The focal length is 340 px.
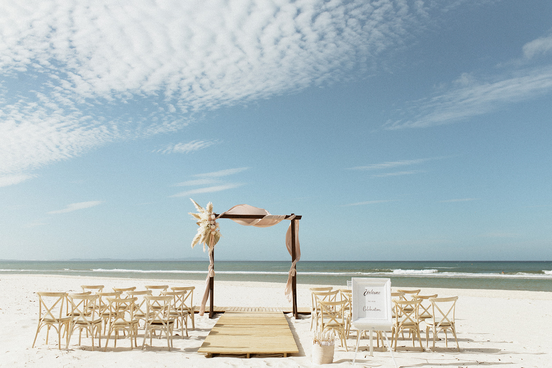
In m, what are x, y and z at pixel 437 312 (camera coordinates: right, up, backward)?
(4.69, -3.75, -9.99)

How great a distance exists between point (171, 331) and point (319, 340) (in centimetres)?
256

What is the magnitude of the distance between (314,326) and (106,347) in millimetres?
4106

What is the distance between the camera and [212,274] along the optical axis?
29.5ft

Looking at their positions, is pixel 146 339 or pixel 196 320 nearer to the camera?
pixel 146 339

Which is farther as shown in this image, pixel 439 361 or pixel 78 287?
pixel 78 287

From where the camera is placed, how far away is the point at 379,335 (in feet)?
19.8

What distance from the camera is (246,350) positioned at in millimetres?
5453

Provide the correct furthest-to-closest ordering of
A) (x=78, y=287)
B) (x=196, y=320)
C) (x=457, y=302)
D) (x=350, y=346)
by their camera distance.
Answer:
(x=78, y=287), (x=457, y=302), (x=196, y=320), (x=350, y=346)

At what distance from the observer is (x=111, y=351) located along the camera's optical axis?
5555mm

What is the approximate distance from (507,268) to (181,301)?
168 feet

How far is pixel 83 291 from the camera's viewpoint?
6965 millimetres

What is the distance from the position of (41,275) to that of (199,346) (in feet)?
91.1

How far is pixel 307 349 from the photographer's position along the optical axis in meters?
5.87

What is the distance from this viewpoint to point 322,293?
661 centimetres

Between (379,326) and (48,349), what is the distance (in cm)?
526

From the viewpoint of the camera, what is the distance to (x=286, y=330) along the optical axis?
677cm

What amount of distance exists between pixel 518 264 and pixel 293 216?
68.6 meters

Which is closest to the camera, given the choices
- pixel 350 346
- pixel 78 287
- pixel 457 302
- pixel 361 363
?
pixel 361 363

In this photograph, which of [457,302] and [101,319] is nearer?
[101,319]

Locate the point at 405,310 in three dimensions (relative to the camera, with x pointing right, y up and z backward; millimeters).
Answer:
(2393, -2351, -6363)

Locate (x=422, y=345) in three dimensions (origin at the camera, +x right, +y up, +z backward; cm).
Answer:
(253, -281, -596)

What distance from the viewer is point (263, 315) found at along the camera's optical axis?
324 inches
